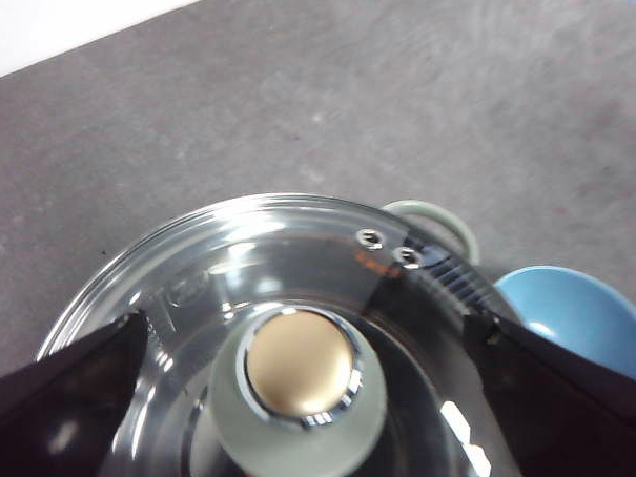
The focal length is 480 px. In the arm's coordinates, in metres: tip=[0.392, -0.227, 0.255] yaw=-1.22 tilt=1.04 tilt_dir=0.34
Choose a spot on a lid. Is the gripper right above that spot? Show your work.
Lid: pixel (303, 313)
Where the gripper would land: (305, 384)
Offset right in the image ≈ 0.000 m
Offset up in the image ≈ 0.028 m
Image right, in the arm's axes = (cos(yaw), sin(yaw)) = (cos(-1.22), sin(-1.22)) = (0.344, -0.939)
Image up, in the arm's axes = (-sin(yaw), cos(yaw)) = (0.939, 0.344)
Move = offset right × image right + offset up × image up = 0.000 × (0.344, -0.939) + 0.028 × (0.939, 0.344) = (0.026, 0.010) m
Target = tip + move = (0.392, -0.227) + (0.026, 0.010) = (0.418, -0.217) m
Length of the move = √(0.026² + 0.010²) = 0.028 m
Lined up (within 0.02 m)? 0.028 ≥ 0.02, so no
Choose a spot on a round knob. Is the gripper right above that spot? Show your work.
Round knob: pixel (301, 355)
Where the gripper would land: (305, 384)
Offset right in the image ≈ -0.001 m
Offset up in the image ≈ 0.011 m
Image right, in the arm's axes = (cos(yaw), sin(yaw)) = (cos(-1.22), sin(-1.22)) = (0.344, -0.939)
Image up, in the arm's axes = (-sin(yaw), cos(yaw)) = (0.939, 0.344)
Move = offset right × image right + offset up × image up = -0.001 × (0.344, -0.939) + 0.011 × (0.939, 0.344) = (0.010, 0.005) m
Target = tip + move = (0.392, -0.227) + (0.010, 0.005) = (0.402, -0.222) m
Length of the move = √(0.010² + 0.005²) = 0.011 m
Lined up (within 0.02 m)? 0.011 < 0.02, so yes
